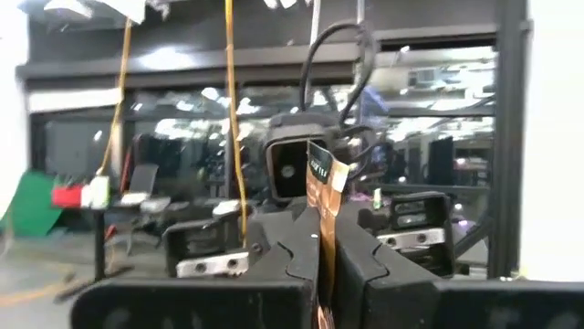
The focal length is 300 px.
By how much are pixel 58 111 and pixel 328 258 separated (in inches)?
189.40

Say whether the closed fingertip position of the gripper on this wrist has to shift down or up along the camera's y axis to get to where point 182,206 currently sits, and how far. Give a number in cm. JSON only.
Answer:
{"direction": "down", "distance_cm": 27.4}

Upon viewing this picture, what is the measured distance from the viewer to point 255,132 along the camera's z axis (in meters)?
3.485

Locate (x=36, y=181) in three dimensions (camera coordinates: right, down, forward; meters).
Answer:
(-3.261, 0.180, 3.694)

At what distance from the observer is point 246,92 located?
350.1cm

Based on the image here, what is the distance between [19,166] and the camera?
373.0cm

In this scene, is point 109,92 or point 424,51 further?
point 109,92

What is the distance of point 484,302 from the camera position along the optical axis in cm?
3.5

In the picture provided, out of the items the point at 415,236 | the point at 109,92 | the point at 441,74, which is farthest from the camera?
the point at 109,92

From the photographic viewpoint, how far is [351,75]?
3.275m

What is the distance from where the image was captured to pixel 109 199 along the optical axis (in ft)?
7.447

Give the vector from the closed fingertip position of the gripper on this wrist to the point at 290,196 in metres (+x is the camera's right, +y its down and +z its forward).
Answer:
(-0.013, 0.002, 0.099)

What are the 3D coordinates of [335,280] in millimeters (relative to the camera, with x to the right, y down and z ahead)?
(11, 31, 82)

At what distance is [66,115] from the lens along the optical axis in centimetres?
373.5

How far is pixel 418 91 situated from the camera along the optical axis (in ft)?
10.639

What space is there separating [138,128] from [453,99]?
3.714m

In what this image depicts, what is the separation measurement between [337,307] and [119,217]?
395.3 centimetres

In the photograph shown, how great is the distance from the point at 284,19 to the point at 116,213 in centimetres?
256.3

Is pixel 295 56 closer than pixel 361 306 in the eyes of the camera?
No

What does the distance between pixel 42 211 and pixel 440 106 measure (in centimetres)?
494.2

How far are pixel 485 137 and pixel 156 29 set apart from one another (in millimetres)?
3887

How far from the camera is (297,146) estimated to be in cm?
19.7

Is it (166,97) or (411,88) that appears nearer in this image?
(411,88)

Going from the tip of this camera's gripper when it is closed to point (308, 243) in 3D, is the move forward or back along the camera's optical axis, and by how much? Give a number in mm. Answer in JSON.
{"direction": "back", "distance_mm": 36}

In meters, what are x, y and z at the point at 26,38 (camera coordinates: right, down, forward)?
(-3.404, -1.622, 3.709)

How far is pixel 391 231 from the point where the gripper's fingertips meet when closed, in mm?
103

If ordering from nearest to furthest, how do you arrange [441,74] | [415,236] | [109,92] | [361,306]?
[361,306] < [415,236] < [441,74] < [109,92]
